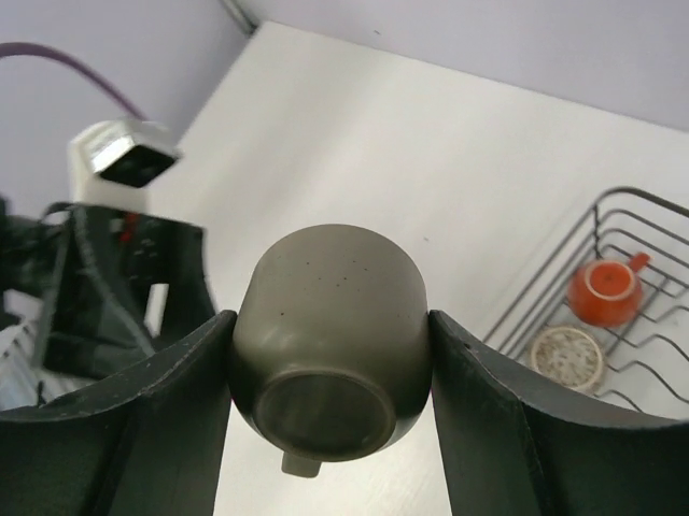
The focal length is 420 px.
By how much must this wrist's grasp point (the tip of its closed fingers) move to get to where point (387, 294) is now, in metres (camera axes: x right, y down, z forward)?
(0.016, -0.011, -0.030)

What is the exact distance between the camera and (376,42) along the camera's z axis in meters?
0.66

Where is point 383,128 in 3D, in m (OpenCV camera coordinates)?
(0.058, -0.196, 0.620)

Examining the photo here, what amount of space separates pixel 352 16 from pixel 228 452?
2.143 ft

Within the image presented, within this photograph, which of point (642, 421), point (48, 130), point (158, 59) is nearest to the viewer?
point (642, 421)

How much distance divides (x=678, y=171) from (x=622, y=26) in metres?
0.17

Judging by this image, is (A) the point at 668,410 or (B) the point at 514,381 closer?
(B) the point at 514,381

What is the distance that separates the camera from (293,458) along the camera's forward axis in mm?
121

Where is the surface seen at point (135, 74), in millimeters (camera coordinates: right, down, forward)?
(-373, -334, 744)

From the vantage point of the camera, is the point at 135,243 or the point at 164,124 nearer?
the point at 135,243

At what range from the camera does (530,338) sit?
0.46 m

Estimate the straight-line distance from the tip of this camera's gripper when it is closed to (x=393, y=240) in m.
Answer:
0.42

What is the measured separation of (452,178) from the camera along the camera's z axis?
551 millimetres

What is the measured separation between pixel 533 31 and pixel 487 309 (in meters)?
0.31

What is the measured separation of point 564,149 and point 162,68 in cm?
69.6

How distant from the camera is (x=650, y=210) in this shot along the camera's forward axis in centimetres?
44.7

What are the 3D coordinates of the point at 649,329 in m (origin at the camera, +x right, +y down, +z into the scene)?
(0.304, 0.068, 0.415)

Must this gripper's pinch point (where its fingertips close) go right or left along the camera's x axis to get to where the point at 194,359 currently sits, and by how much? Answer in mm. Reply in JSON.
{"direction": "left", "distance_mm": 31}

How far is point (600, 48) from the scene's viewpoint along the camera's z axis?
431 millimetres

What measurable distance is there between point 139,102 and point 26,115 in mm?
180

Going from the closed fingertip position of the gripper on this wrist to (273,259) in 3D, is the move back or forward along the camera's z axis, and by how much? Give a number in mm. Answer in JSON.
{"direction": "back", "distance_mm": 21}

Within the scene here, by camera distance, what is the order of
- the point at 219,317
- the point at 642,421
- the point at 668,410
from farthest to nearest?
the point at 668,410
the point at 219,317
the point at 642,421

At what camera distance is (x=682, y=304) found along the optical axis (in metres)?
0.41

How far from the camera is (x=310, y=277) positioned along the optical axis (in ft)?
0.38

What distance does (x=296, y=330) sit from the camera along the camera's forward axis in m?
0.10

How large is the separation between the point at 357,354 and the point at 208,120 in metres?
0.78

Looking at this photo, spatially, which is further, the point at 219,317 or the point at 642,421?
the point at 219,317
